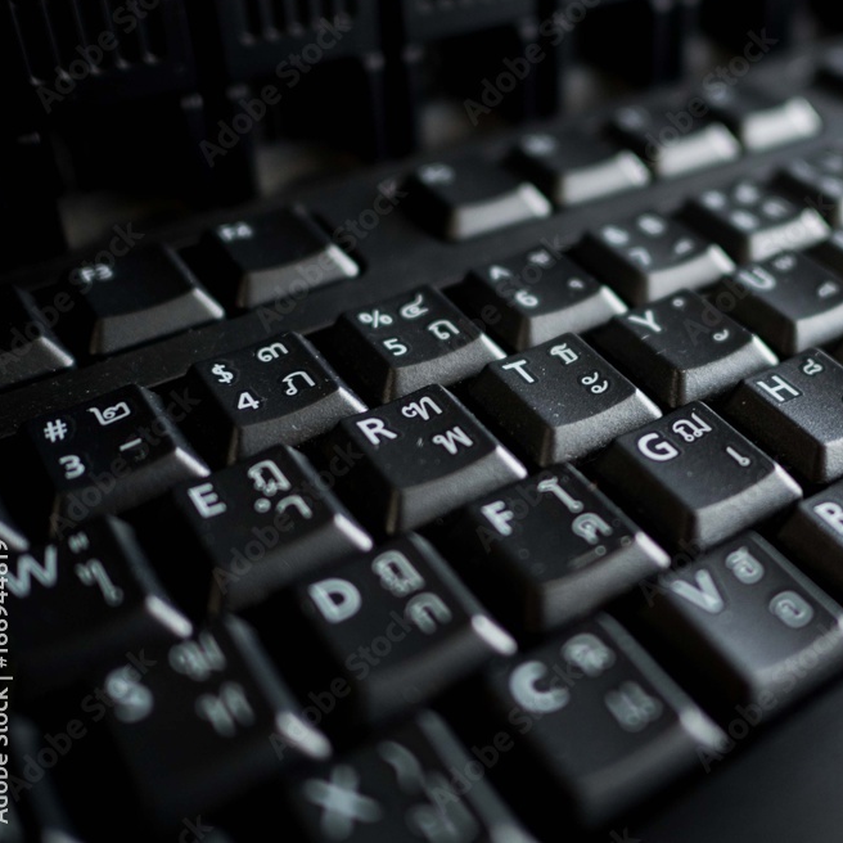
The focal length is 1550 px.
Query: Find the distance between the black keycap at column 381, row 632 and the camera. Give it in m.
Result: roughly 0.130 m
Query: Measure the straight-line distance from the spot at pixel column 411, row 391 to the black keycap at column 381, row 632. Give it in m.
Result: roughly 0.033 m
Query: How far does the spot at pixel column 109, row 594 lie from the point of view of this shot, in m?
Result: roughly 0.131 m
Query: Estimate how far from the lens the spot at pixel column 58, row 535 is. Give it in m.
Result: roughly 0.138 m
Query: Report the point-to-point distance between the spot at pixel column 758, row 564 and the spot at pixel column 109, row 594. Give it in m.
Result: roughly 0.057 m
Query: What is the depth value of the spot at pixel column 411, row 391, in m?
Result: roughly 0.156 m
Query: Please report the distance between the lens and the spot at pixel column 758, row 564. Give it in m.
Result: roughly 0.140 m
